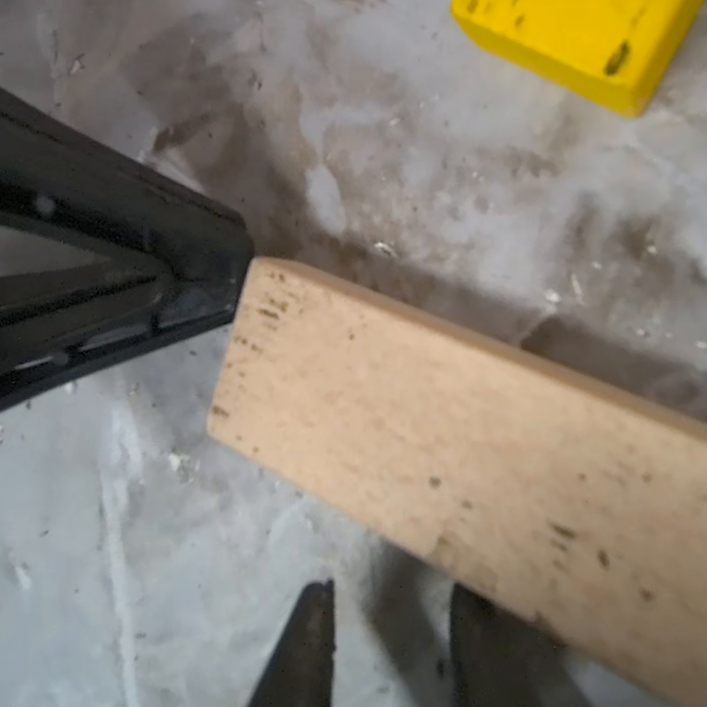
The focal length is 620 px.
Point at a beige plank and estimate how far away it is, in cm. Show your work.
Position in the image: (687, 553)
Edges: (496, 601), (590, 379)
Span in pixels = √((590 - 496)² + (601 - 379)²) = 241 px
Physical span ≈ 3.0 cm
Distance = focal length × physical span / span in pixels = 620 × 3.0 / 241 = 7.7 cm
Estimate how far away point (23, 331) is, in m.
0.101
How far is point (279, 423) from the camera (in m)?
0.097
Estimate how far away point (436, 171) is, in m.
0.105
